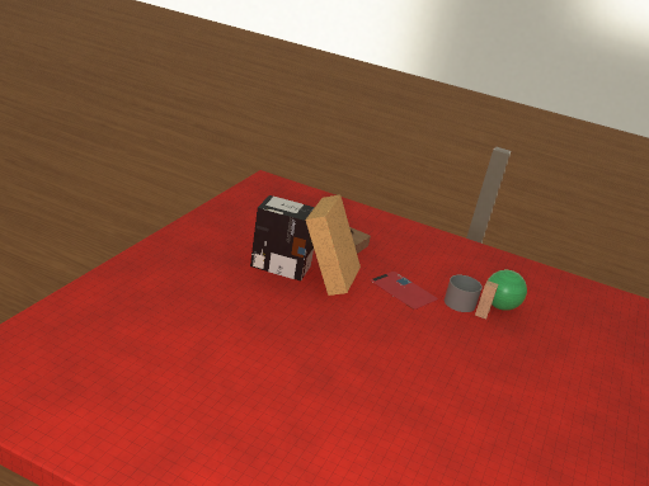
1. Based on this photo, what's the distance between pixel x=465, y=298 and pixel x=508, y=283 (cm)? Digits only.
6.2
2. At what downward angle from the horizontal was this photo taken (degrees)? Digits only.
27
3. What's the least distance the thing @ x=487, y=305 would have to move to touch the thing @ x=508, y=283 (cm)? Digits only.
0.6
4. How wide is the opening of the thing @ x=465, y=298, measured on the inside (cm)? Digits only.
4.3
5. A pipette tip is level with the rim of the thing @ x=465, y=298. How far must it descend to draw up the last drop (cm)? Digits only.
3.0
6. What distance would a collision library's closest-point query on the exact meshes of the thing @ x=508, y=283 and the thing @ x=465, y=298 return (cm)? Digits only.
0.9
